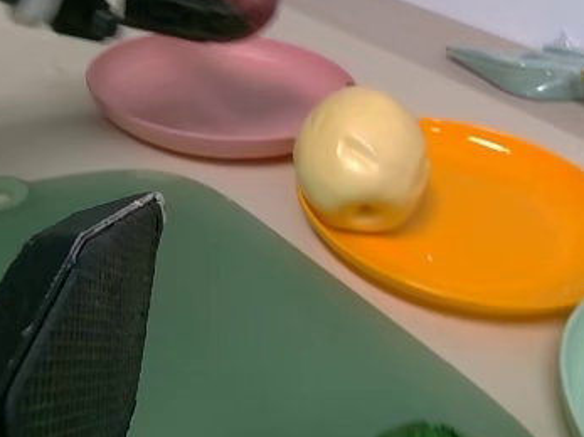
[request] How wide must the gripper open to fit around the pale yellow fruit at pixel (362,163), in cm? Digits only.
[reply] 7.3
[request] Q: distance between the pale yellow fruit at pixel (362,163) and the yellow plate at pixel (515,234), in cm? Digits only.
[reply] 11.1
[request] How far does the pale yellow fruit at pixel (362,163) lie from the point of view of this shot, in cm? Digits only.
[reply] 33.8
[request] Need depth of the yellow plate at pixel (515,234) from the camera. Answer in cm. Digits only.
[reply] 38.6
